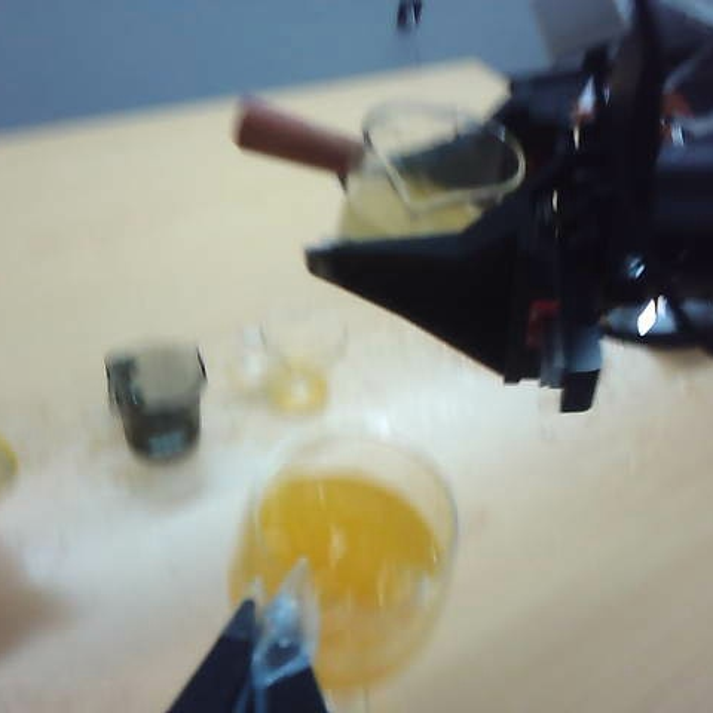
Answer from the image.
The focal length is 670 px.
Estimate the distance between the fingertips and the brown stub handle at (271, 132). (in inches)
Something like 7.8in.

